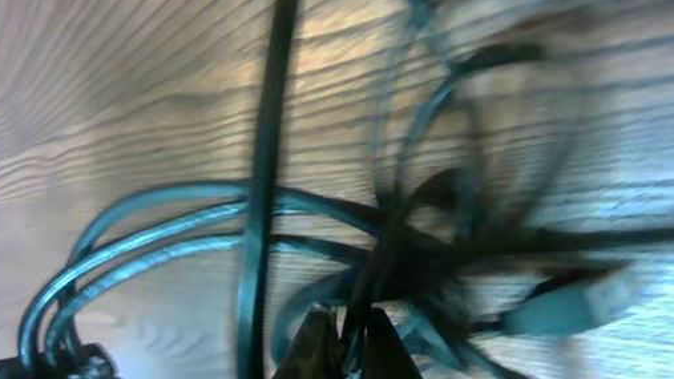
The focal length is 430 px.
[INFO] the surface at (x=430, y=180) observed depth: 151 mm
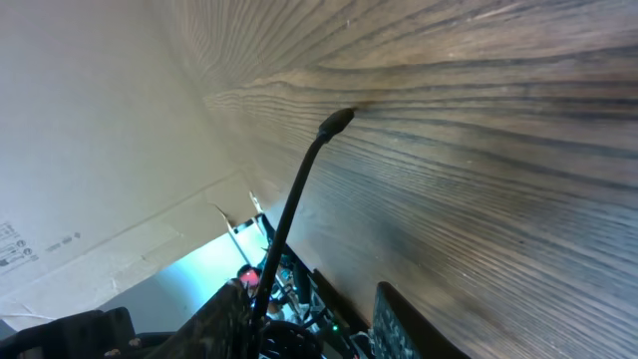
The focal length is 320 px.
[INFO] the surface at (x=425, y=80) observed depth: 117 mm
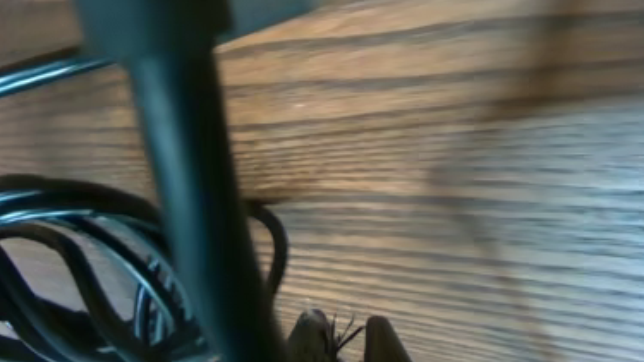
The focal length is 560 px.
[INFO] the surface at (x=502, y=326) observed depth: 133 mm
